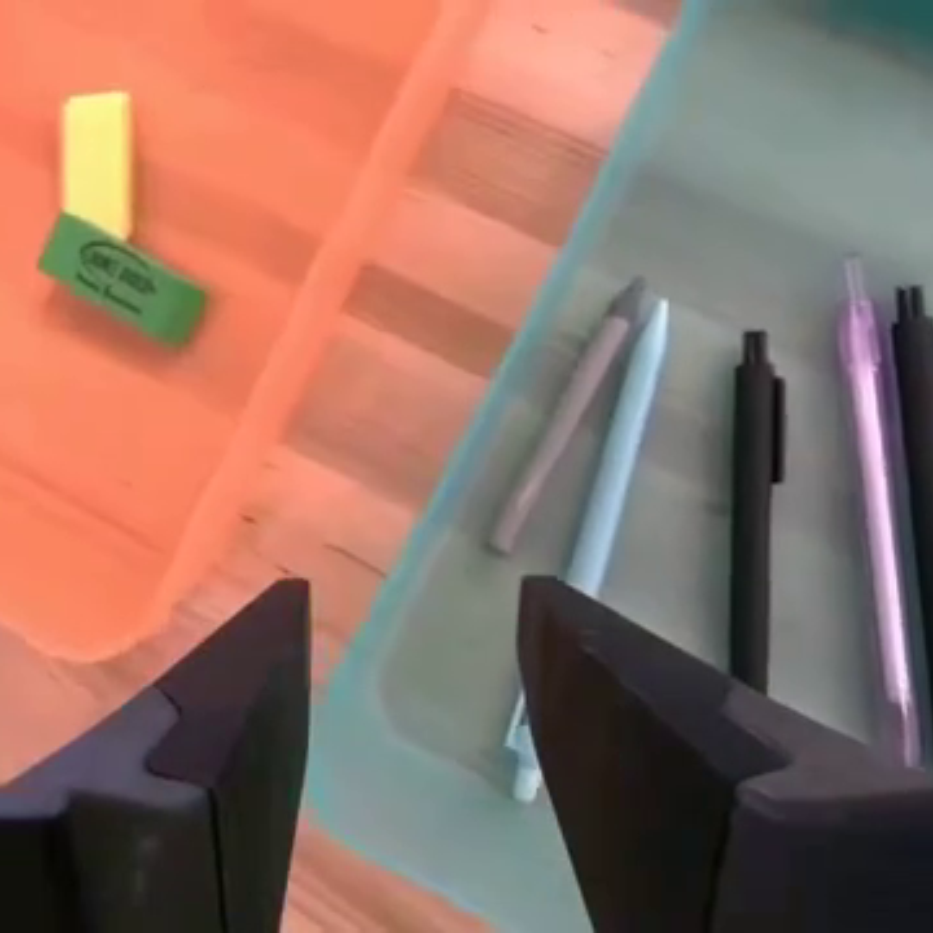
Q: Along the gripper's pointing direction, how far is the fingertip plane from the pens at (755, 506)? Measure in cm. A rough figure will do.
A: 12 cm
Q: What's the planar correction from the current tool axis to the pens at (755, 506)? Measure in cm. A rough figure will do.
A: right by 10 cm, down by 4 cm
